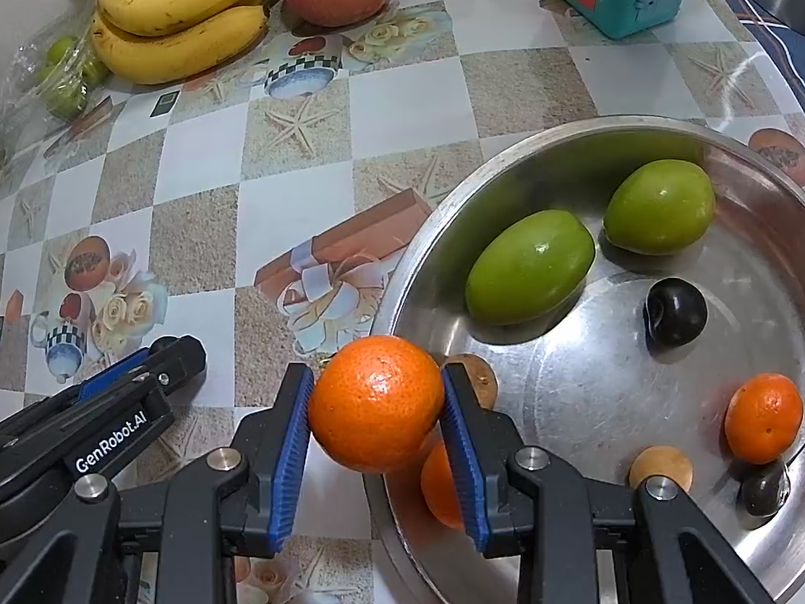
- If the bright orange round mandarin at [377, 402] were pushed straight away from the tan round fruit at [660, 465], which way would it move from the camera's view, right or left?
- Left
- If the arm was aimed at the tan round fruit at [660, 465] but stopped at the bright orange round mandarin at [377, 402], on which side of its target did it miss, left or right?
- Left
